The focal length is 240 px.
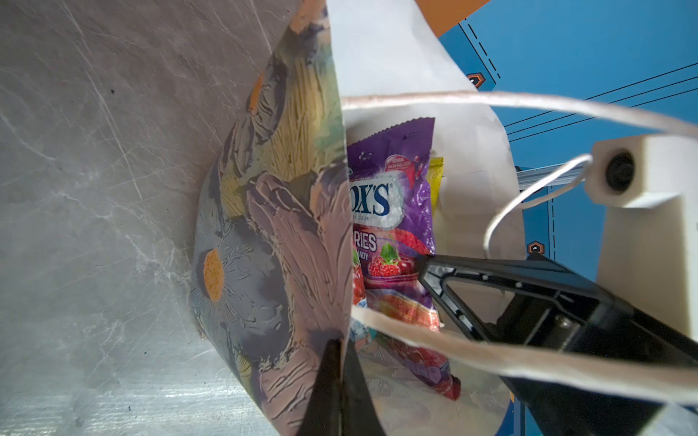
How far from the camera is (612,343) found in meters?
0.12

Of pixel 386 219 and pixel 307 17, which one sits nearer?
pixel 307 17

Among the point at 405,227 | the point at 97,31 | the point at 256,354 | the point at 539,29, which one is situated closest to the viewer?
the point at 256,354

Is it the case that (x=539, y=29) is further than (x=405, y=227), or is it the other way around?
(x=539, y=29)

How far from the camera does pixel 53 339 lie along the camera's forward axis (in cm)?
20.3

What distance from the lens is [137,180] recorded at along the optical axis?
24.5 centimetres

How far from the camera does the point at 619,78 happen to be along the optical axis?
1.544ft

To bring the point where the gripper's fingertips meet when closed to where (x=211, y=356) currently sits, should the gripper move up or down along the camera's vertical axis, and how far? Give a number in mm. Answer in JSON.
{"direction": "down", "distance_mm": 99}

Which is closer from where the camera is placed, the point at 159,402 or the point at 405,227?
the point at 405,227

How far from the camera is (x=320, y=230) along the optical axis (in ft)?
0.28

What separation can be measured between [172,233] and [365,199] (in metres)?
0.22

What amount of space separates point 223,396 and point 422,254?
280mm

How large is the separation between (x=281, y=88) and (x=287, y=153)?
2.2cm

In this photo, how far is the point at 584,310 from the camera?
12.4 centimetres

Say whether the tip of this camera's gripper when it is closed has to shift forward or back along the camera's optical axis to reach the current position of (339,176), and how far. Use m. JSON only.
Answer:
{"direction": "back", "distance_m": 0.021}

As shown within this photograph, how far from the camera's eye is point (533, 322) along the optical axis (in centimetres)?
13.6

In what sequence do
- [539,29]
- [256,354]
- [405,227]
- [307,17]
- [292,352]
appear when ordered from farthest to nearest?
[539,29]
[405,227]
[256,354]
[292,352]
[307,17]

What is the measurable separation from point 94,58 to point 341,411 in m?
0.34

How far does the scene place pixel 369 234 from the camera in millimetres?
169

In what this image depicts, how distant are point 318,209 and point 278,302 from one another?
0.05 meters

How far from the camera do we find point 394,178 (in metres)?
0.15

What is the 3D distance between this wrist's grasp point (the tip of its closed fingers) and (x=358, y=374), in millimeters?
22

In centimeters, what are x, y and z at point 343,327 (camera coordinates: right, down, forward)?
(0.0, 3.6, 8.3)

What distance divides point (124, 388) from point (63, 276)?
11.0 centimetres

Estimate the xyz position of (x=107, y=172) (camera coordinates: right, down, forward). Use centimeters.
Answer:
(-22.3, -3.8, 23.2)

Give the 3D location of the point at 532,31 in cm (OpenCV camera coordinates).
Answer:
(32.7, -29.3, 41.8)

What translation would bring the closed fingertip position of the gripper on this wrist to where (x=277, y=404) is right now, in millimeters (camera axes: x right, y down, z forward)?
(-31, 36, 23)
